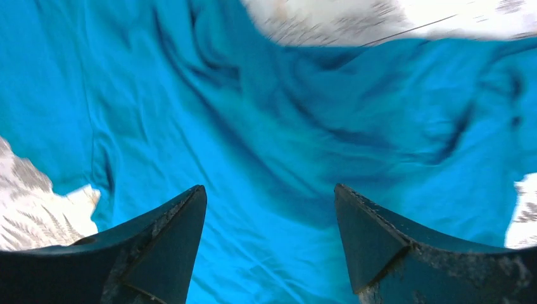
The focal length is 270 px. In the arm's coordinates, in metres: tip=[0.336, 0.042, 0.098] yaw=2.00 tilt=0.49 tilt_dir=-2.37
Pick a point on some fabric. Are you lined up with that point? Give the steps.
Fabric: at (151, 92)
Going straight down, the gripper lands at: (289, 133)
Error right in the picture ≈ -0.123 m
Error up in the picture ≈ 0.031 m
Picture right, in the arm's axes = (cos(yaw), sin(yaw)) = (cos(2.00), sin(2.00)) = (-0.416, 0.909)
Picture up, in the arm's axes = (-sin(yaw), cos(yaw)) = (-0.909, -0.416)
Move = error right · picture right + error up · picture up = -0.123 · (-0.416, 0.909) + 0.031 · (-0.909, -0.416) = (0.023, -0.125) m
Goal = tip + move = (0.336, 0.042) + (0.023, -0.125) = (0.359, -0.083) m
Distance to move = √(0.023² + (-0.125)²) = 0.127 m
Lined up (within 0.02 m)? 0.127 ≥ 0.02, so no
